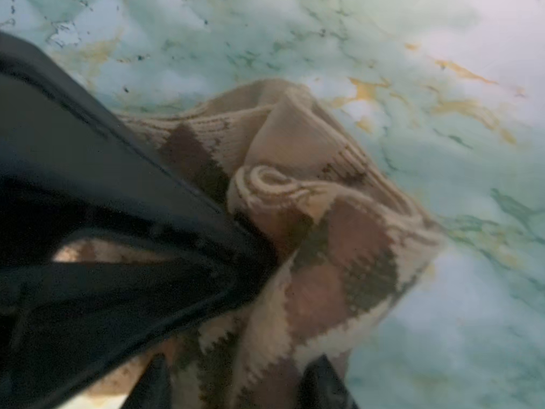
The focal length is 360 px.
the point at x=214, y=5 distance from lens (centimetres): 11.7
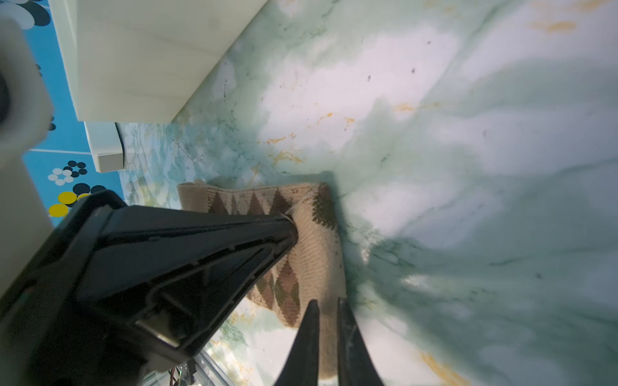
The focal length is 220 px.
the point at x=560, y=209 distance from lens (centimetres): 6.0
